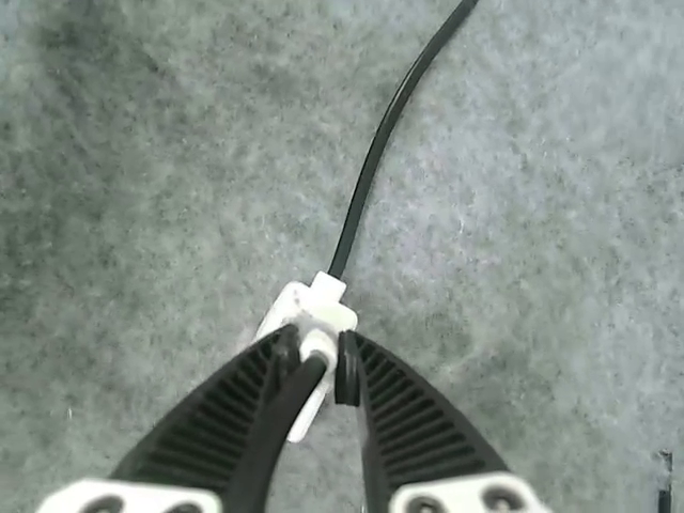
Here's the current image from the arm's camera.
> Does the spot at x=605, y=55 sit beyond the 30 cm mark from the camera?
No.
> The spot at x=88, y=160 — depth?
16.8 cm.
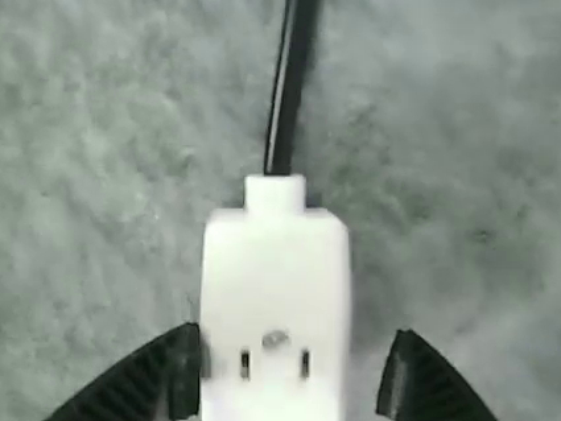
> Does the white socket at x=276, y=292 sit beyond the 6 cm mark from the camera?
Yes.
> The spot at x=34, y=330 — depth?
14.2 cm.
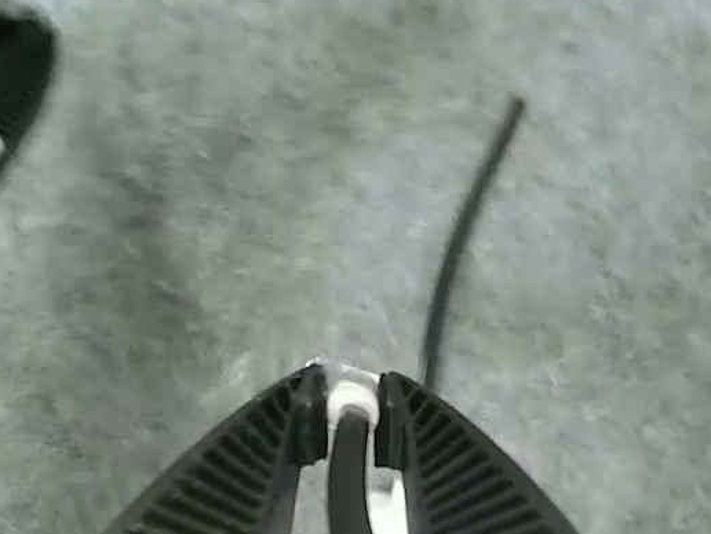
> Does the plug at x=349, y=403 sit beyond the 20 cm mark from the camera?
No.
> The spot at x=482, y=421 — depth?
20.7 cm.
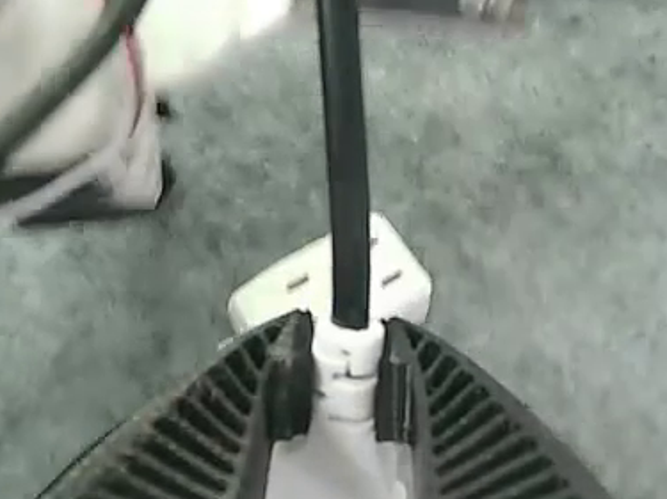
> Does the spot at x=472, y=483 sit beyond the 14 cm mark from the camera?
No.
> The spot at x=625, y=347 — depth?
23.6 cm.
